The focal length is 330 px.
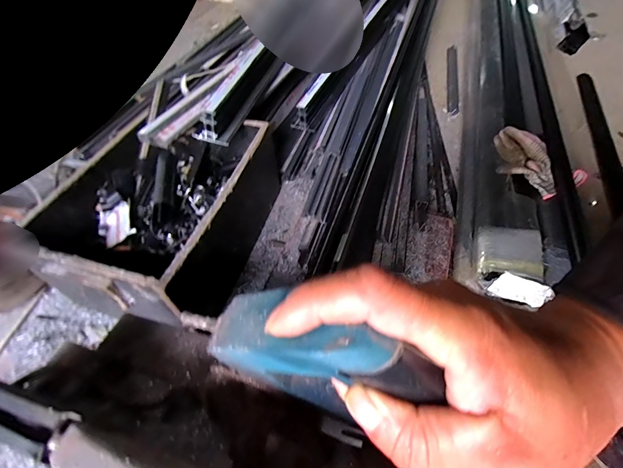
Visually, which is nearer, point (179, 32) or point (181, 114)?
point (181, 114)

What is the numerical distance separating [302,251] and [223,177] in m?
0.23

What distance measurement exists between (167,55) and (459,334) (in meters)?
1.53

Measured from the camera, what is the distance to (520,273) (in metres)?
0.54

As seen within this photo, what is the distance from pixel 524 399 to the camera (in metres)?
0.12

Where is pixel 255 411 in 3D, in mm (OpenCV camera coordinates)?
(-41, 129, 236)

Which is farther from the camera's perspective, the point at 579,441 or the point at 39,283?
the point at 39,283

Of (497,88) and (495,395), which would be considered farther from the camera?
(497,88)

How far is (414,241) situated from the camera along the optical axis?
0.67 m

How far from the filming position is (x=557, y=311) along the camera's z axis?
0.17m

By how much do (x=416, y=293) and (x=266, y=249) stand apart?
1.968 feet

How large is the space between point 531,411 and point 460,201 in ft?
2.24

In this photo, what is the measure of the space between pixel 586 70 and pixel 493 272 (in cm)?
99.5

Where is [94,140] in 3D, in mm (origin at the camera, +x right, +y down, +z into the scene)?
(-598, -258, 898)

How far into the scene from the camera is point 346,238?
0.63 meters

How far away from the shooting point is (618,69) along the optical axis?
1040 millimetres

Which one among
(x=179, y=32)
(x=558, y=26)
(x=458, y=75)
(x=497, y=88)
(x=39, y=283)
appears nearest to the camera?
(x=39, y=283)

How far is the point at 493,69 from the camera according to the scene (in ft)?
3.15

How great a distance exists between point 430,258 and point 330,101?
56.6 centimetres

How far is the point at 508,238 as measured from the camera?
1.913 ft

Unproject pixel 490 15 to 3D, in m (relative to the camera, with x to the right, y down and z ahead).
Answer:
(0.617, -0.755, 1.124)

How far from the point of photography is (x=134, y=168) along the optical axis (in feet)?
2.10

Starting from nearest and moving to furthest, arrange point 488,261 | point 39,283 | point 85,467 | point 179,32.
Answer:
1. point 85,467
2. point 488,261
3. point 39,283
4. point 179,32
